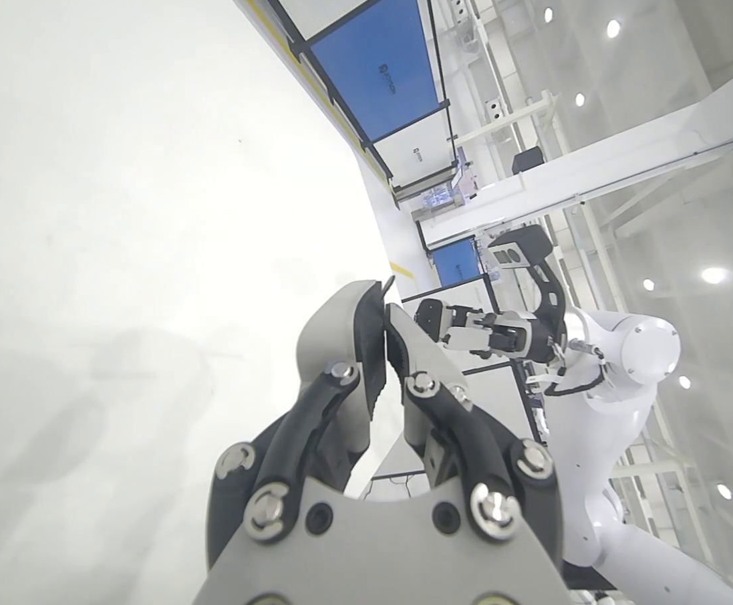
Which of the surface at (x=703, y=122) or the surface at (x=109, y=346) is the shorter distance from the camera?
The surface at (x=109, y=346)
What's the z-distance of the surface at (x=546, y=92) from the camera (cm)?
408.1 cm
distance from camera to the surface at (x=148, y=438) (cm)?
15.0 cm
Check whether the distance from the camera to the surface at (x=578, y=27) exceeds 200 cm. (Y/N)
Y
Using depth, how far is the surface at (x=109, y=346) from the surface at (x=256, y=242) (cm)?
15.5 cm
